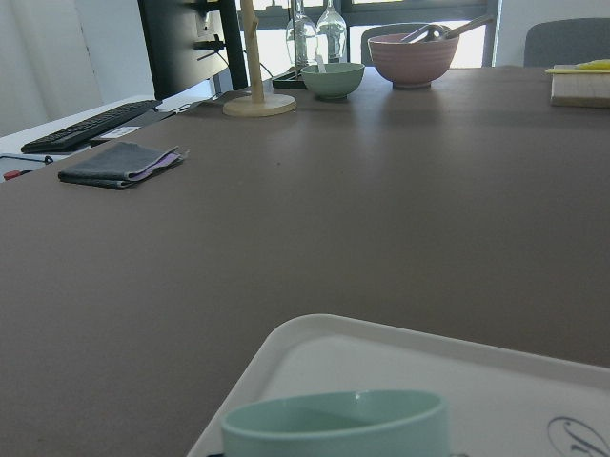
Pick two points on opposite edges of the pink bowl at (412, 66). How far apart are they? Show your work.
Real span ≈ 16.2 cm
Opposite edges: (372, 59), (450, 63)
Span in the image = √((450 - 372)² + (63 - 59)²) = 78 px
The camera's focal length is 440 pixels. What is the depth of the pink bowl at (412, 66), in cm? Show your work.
Distance = focal length · real span / span in the image = 440 · 16.2 / 78 = 91.4 cm
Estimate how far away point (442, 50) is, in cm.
89.3
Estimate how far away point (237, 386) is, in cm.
25.0
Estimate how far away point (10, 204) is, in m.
0.535
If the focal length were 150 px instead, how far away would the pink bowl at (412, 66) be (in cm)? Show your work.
Distance = focal length · real span / span in the image = 150 · 16.2 / 78 = 31.2 cm
